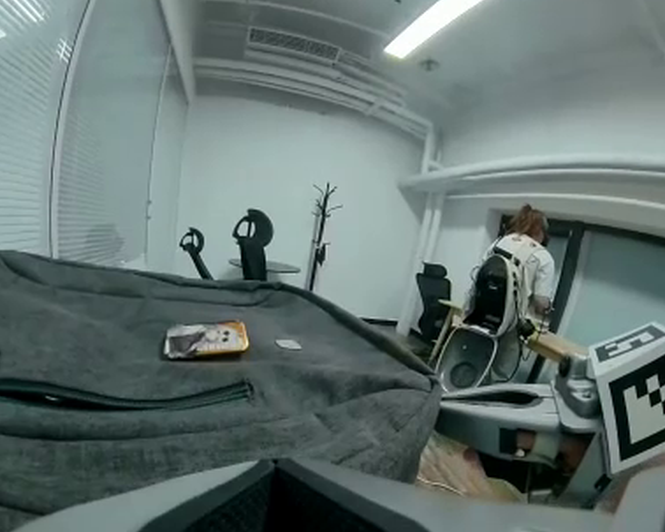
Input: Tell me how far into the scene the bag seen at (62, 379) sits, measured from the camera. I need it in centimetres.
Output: 8.9 centimetres.
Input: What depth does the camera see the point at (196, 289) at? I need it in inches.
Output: Close to 11.6 inches.
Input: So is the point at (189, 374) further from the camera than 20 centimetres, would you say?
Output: no
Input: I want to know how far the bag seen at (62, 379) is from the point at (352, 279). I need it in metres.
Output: Approximately 3.485 metres.
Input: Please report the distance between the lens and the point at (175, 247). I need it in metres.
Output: 2.576 metres, roughly.
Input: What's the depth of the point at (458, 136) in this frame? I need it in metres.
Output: Its depth is about 3.355 metres.
